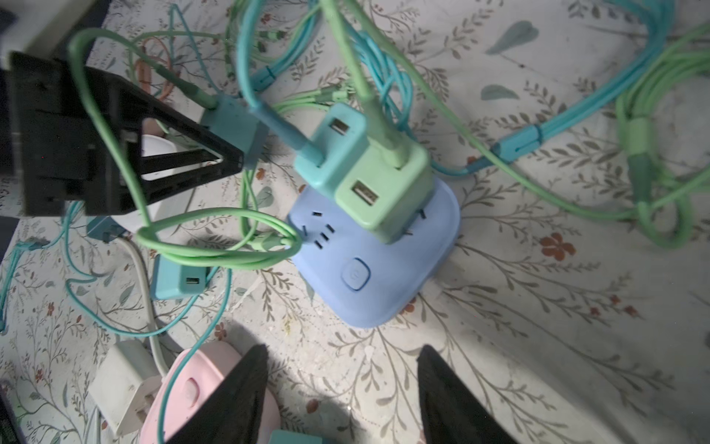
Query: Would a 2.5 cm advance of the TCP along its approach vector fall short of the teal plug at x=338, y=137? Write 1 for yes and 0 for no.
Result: 1
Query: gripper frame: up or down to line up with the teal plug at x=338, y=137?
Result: up
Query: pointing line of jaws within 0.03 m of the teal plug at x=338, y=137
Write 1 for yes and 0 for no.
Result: 0
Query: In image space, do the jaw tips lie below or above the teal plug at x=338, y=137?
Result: below
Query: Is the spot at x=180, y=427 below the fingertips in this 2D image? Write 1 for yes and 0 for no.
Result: 1
